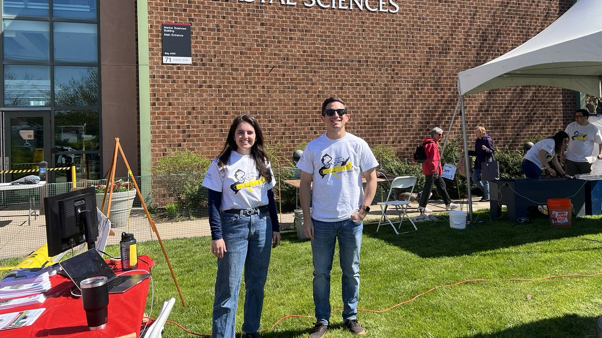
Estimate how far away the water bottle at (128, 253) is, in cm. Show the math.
Opposite edges: (127, 232), (128, 270)
True size ≈ 29.1 cm
Size in pixels = √((128 − 127)² + (270 − 232)²) = 38 px
Focal length ≈ 510 px
Distance from the camera = focal length × true size / size in pixels = 510 × 29.1 / 38 = 390.6 cm
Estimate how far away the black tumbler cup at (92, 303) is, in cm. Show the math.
Opposite edges: (93, 277), (96, 330)
True size ≈ 27.6 cm
Size in pixels = √((96 − 93)² + (330 − 277)²) = 53 px
Distance from the camera = focal length × true size / size in pixels = 510 × 27.6 / 53 = 265.6 cm
